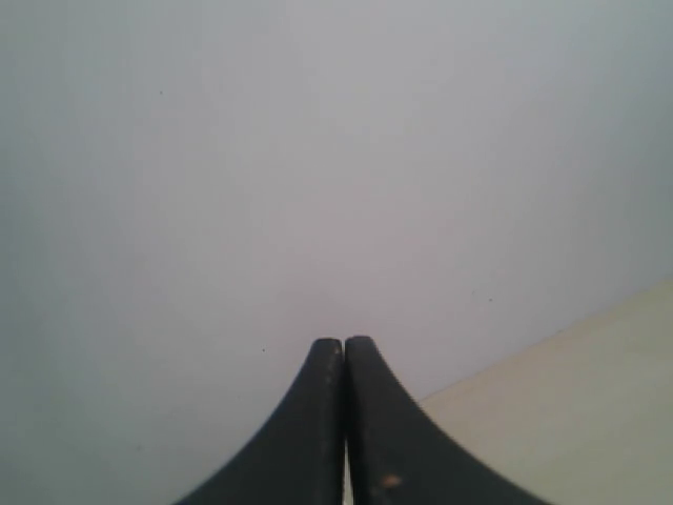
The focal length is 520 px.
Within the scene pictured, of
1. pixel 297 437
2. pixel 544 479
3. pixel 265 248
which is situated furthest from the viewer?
pixel 265 248

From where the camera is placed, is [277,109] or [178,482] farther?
[178,482]

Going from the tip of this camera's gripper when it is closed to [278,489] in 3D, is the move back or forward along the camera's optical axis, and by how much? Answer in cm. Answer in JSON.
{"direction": "back", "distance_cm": 5.7}

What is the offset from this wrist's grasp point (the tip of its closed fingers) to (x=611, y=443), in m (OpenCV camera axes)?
(0.245, 0.153, 0.346)

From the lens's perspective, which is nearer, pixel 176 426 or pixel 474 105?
pixel 474 105

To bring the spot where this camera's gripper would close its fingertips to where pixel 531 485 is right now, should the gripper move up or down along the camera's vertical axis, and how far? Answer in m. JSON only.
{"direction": "down", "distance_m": 0.191}

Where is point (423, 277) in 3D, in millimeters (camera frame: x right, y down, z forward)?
(118, 57, 691)

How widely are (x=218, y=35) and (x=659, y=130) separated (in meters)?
0.54

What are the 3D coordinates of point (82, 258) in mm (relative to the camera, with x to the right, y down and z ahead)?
(-337, 32, 698)

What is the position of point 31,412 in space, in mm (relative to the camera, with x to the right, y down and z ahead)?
(-445, 262, 766)

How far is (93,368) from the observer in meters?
0.74

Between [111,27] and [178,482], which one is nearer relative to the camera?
[111,27]

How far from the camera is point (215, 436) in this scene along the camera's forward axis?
0.77 m

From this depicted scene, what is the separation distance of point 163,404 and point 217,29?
0.52 meters

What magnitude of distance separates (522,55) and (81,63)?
20.58 inches

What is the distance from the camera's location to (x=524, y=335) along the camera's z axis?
0.71 metres

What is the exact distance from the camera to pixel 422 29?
23.79 inches

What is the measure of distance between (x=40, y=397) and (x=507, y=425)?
0.64m

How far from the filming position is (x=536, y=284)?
687 millimetres

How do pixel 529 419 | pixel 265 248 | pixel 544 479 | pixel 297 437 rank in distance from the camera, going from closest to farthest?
1. pixel 297 437
2. pixel 544 479
3. pixel 529 419
4. pixel 265 248

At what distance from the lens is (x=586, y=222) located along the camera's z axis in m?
0.66

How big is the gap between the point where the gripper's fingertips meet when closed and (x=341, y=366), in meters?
0.02

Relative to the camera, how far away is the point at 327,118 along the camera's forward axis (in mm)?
636

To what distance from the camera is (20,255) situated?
69.9 centimetres

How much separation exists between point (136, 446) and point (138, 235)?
1.073ft

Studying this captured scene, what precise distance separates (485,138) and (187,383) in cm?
52.6

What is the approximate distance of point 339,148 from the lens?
64.6 centimetres
